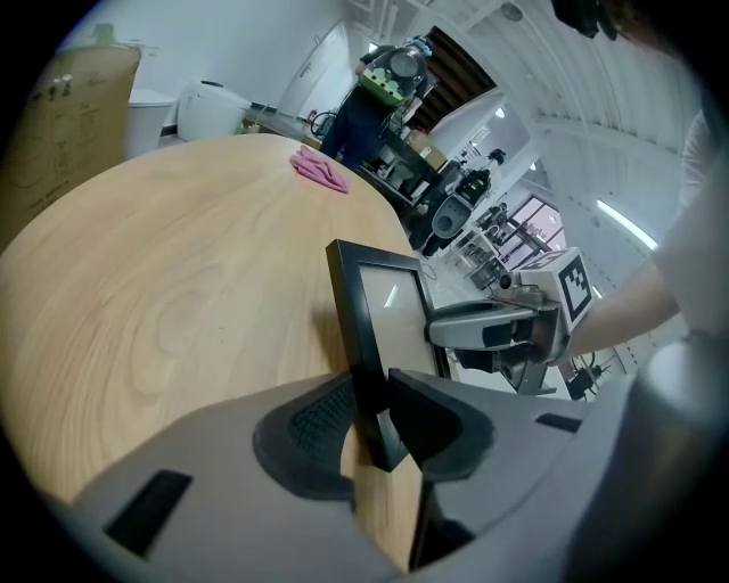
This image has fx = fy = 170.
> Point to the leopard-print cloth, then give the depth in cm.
There isn't a leopard-print cloth in this view.
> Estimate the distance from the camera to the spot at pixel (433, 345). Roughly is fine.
Estimated at 16 cm.
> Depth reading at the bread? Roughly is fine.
I can't spot any bread.
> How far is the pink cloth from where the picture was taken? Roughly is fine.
Somewhere near 34 cm.
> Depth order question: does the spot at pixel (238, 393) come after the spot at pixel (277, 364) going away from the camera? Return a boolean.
false
